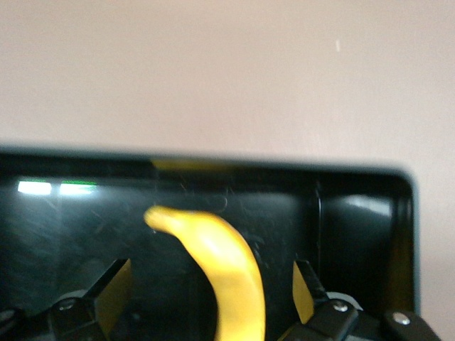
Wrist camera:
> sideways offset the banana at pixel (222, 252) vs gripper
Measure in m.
right 0.006
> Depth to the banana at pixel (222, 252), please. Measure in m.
0.164
